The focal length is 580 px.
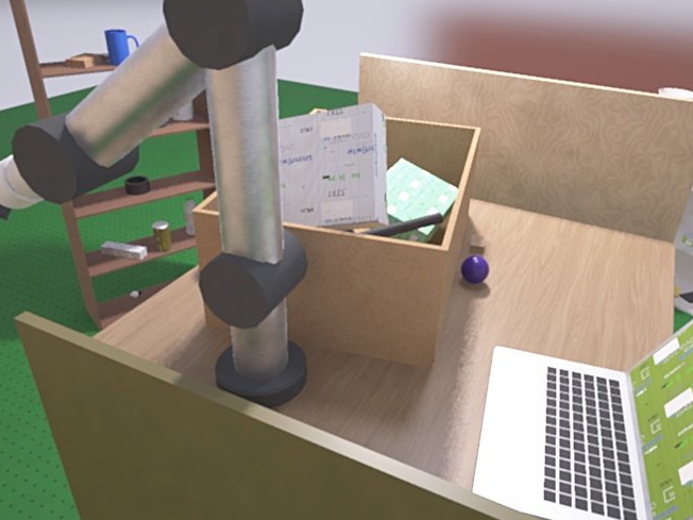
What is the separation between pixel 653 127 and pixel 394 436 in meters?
1.034

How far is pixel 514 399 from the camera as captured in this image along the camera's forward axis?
0.859 meters

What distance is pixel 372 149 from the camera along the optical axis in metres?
0.904

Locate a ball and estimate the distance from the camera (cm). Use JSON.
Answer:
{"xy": [474, 269], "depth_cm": 112.1}

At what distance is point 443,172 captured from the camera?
1387mm

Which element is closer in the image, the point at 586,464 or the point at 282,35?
the point at 282,35

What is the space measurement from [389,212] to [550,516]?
0.633 meters

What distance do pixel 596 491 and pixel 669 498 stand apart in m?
0.082

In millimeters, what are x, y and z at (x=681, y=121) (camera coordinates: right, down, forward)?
(786, -324, 1327)

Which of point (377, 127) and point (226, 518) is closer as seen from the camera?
point (226, 518)

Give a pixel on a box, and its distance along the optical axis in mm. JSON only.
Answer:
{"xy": [335, 168], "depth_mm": 928}

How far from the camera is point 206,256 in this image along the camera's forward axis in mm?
948

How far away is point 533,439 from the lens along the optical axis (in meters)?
0.792

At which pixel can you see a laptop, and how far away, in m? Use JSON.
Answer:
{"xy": [636, 433], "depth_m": 0.800}

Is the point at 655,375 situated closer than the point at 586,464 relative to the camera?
No

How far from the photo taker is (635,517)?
688 millimetres

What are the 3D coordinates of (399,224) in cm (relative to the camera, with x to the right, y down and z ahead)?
(9.9, -6.6, 108.2)

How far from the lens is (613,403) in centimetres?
85.4

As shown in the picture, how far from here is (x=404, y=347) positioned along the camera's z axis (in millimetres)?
927

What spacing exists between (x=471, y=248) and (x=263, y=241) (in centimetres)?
64.1
